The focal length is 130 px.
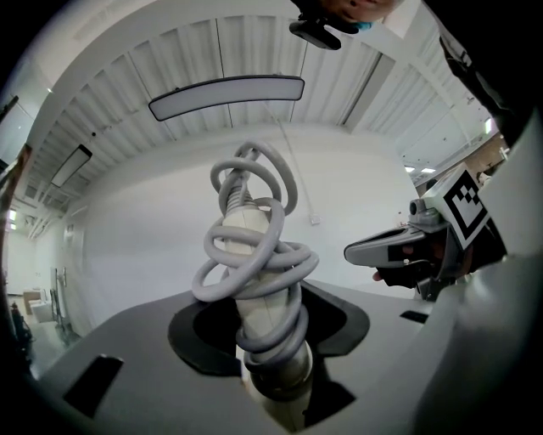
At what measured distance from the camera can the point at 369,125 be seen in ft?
3.55

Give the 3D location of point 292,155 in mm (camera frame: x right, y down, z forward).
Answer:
(187, -528, 969)

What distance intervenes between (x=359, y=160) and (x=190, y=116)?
5.198 feet

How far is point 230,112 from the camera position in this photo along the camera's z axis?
898mm

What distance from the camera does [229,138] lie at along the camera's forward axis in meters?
0.99

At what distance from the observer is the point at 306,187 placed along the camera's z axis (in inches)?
35.65

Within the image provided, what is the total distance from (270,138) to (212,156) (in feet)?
1.68

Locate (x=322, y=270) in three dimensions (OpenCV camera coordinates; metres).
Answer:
(0.351, 0.334, 0.774)

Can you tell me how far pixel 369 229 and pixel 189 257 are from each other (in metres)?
1.33

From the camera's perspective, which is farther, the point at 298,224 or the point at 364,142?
the point at 364,142

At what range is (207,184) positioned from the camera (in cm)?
88.0

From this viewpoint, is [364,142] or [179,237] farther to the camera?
[364,142]

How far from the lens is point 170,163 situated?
916 mm

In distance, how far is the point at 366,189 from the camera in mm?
934

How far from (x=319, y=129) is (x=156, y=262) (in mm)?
1822

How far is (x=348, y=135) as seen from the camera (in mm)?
1089

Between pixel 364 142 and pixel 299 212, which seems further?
pixel 364 142
